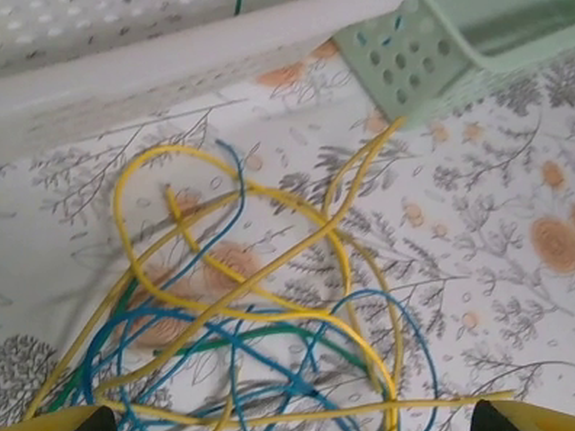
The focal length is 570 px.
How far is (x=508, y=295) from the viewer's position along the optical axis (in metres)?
0.334

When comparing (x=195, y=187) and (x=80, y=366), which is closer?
(x=80, y=366)

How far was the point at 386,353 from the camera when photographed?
288 millimetres

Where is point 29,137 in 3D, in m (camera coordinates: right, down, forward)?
(-0.103, -0.031, 0.225)

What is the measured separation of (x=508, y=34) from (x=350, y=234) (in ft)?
0.794

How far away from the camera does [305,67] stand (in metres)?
0.350

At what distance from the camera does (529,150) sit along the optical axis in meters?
0.395

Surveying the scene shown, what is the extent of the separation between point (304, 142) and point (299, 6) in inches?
4.57

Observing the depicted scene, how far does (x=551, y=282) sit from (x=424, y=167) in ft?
0.347

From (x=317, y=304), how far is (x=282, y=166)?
0.079 meters

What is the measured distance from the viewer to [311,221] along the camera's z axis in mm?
305

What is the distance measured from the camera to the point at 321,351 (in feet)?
0.904

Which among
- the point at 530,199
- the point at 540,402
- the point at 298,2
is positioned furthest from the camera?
the point at 530,199

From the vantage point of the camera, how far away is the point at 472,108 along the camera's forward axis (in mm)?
392

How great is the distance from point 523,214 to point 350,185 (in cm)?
12.5

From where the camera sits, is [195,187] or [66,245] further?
[195,187]

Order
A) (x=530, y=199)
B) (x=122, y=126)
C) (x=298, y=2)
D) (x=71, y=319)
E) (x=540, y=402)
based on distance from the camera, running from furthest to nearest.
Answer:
1. (x=530, y=199)
2. (x=540, y=402)
3. (x=122, y=126)
4. (x=71, y=319)
5. (x=298, y=2)

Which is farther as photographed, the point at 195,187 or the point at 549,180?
the point at 549,180

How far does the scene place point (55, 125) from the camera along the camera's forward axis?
22.7cm

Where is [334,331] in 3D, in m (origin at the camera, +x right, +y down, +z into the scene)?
(0.023, 0.058, 0.281)

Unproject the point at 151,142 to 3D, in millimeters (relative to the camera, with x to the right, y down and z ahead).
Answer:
(-69, -37, 290)

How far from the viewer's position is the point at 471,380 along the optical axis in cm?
30.0

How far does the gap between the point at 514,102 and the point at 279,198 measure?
0.708 feet
